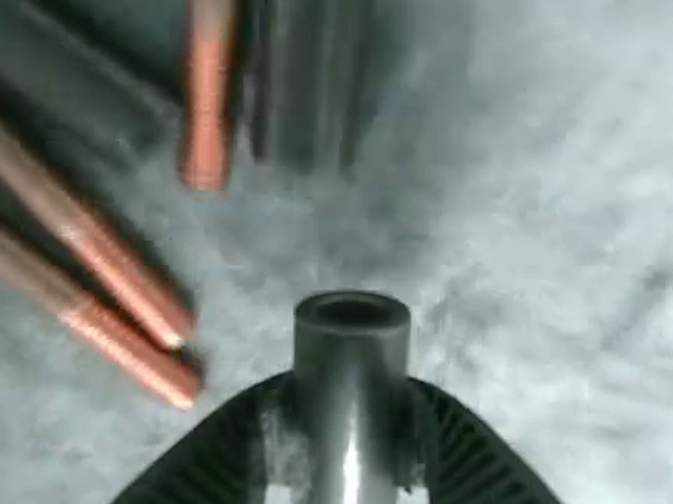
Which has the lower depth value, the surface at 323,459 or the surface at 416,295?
The surface at 323,459
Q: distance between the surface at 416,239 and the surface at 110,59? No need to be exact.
6 cm
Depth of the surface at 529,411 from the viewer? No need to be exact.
14 cm
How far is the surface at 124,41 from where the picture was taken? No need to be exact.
13 cm
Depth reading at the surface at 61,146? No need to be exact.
13 cm
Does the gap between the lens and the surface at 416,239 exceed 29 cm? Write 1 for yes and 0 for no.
0
